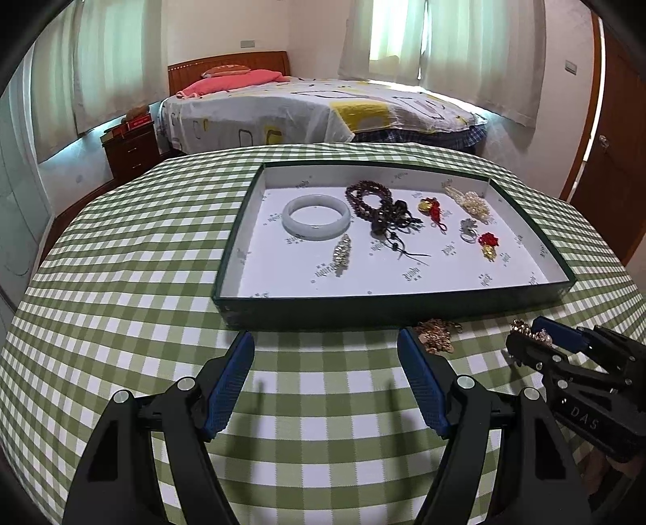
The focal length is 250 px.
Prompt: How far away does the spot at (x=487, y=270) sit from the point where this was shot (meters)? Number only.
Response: 0.208

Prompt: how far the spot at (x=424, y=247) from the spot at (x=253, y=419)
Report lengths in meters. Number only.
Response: 0.205

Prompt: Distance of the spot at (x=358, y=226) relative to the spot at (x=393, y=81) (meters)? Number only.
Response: 1.894

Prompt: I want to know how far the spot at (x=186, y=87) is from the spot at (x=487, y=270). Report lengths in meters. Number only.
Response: 2.531

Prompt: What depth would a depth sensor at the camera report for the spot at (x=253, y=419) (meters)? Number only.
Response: 0.119

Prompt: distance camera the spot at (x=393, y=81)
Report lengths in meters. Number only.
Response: 1.432

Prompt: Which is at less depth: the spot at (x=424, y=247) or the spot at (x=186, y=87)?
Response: spot at (x=424, y=247)

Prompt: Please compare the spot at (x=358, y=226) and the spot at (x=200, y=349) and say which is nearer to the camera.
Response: spot at (x=200, y=349)

